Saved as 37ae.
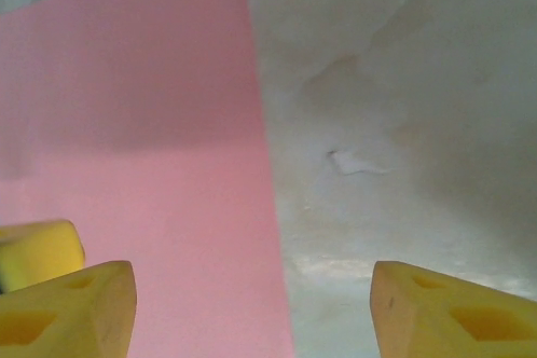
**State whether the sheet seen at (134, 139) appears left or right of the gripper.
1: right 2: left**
2: left

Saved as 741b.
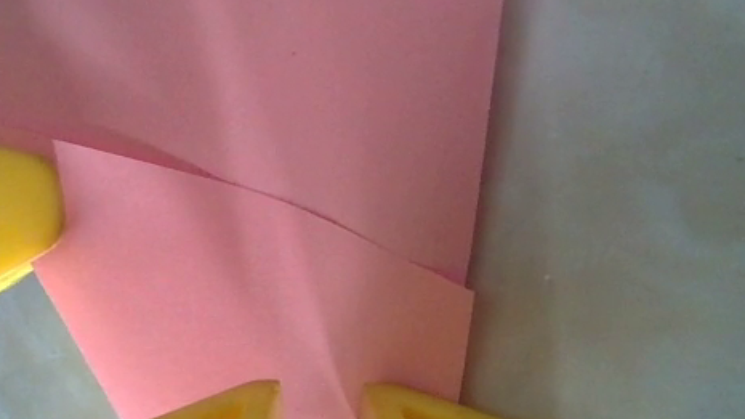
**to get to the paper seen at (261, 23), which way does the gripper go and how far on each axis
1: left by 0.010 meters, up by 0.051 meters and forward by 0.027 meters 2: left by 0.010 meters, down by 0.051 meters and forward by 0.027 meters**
1: left by 0.010 meters, up by 0.051 meters and forward by 0.027 meters

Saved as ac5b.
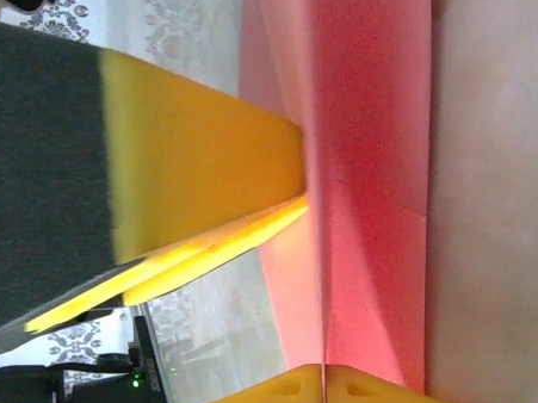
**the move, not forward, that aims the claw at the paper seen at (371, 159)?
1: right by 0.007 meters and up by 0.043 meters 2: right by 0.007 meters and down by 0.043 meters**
1: right by 0.007 meters and up by 0.043 meters

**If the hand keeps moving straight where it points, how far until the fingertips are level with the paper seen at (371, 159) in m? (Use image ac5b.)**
0.014 meters.

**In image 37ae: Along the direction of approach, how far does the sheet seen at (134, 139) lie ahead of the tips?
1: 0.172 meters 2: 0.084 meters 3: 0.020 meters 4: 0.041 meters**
2: 0.084 meters

